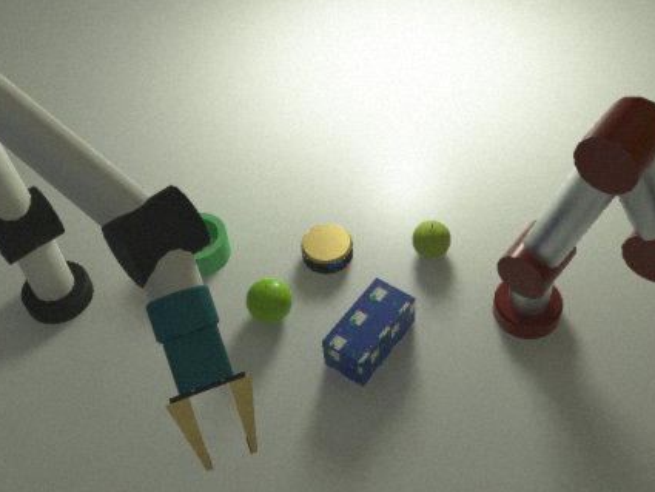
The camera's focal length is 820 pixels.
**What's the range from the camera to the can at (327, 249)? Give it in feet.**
About 4.4 ft from the camera.

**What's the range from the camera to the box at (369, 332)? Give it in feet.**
About 3.9 ft from the camera.

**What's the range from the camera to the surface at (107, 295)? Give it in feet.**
About 4.4 ft from the camera.

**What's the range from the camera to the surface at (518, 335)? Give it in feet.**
About 4.1 ft from the camera.

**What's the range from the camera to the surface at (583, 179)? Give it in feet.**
About 3.2 ft from the camera.

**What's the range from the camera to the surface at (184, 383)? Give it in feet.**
About 2.9 ft from the camera.

